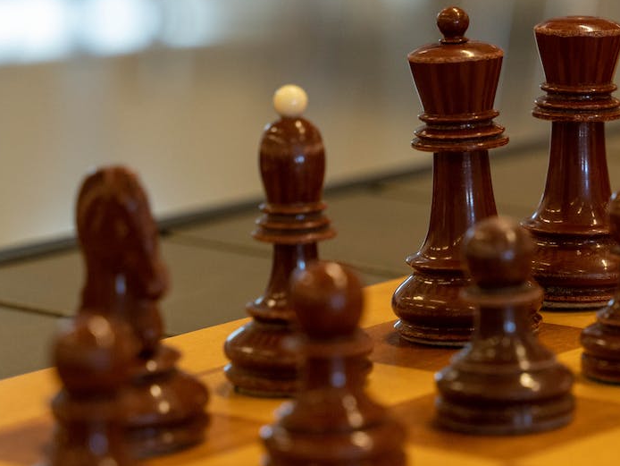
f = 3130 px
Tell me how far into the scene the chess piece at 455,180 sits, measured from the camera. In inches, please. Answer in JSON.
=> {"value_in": 31.6}
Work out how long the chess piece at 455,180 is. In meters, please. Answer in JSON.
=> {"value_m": 0.083}
